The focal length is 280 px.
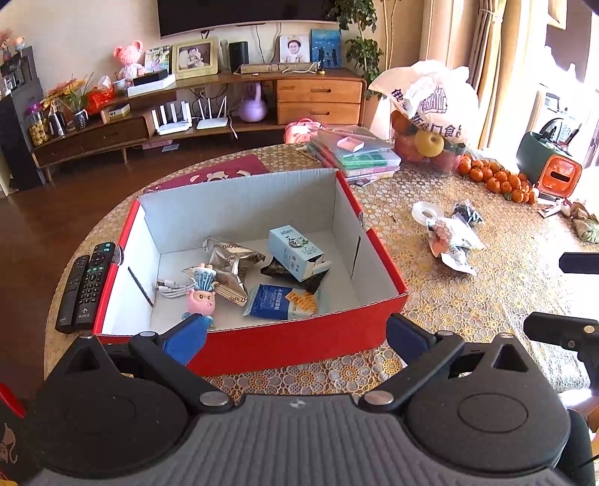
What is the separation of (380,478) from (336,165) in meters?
0.554

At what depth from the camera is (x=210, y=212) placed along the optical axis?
373 mm

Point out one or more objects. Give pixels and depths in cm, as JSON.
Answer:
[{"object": "pink figurine", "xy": [202, 295], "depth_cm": 30.7}, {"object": "blue pouch", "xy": [280, 300], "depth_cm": 32.9}, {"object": "pale blue carton", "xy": [296, 252], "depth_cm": 31.5}, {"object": "red cardboard box", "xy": [262, 347], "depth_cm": 23.4}]

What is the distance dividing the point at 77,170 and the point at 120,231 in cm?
201.1

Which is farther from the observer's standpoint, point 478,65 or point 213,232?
point 478,65

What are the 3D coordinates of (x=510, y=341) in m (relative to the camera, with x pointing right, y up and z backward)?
(0.075, -0.032, -0.073)

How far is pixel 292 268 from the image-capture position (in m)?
0.327

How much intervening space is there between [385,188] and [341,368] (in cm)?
37.5

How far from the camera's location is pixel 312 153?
24.63 inches

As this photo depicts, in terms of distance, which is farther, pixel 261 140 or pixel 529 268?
pixel 261 140

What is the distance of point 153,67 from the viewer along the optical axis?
1450 millimetres

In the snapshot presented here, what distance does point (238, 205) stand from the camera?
374mm

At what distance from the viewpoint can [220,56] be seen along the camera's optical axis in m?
1.498

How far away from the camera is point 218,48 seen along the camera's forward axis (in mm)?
1448

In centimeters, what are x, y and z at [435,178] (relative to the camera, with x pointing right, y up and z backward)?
(31.5, 16.0, -57.0)

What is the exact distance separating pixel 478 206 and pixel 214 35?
185.1 cm

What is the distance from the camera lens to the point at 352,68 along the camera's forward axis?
155.9 cm

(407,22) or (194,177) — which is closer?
(194,177)
